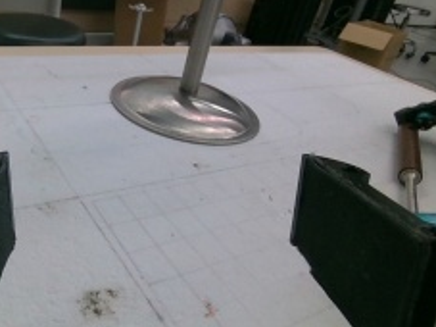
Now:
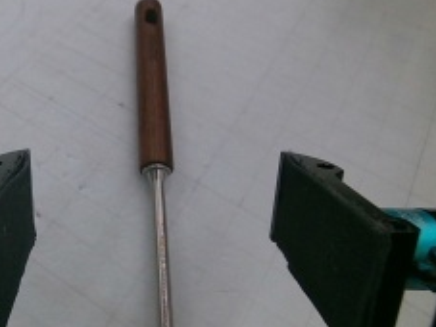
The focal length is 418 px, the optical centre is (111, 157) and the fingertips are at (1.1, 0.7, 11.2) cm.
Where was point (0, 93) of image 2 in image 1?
[285, 161]
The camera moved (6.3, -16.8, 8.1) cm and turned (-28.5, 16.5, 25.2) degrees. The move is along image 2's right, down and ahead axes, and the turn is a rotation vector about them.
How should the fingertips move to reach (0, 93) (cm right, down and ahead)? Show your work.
Match in image 1: (285, 161)
Lens distortion: small
With the camera's turn undone = (285, 161) rotated by (28.5, -16.5, -25.2) degrees = (109, -110)
Disparity in y = -110 - 93 = -203 px
Pixels from centre = -110 - 157 = -267 px
Depth = (focal length * move down - pixels from centre * move ahead) / disparity = (418 * (-16.8) - (-267) * 8.1) / (-203) = (-7022.4 - (-2162.7)) / (-203) = -4859.7 / (-203) = 23.9 cm
Right of the camera = (x - centre x) * depth / focal length = (0 - 111) * 23.9 / 418 = -6.3 cm
Down from the camera = (y - centre y) * depth / focal length = (93 - 157) * 23.9 / 418 = -3.7 cm
Offset = (right, down, depth) - fingertips = (-6.3, -3.7, 23.9) - (1.1, 0.7, 11.2) = (-7.4, -4.4, 12.7) cm
Would the fingertips close on that exact spot? no
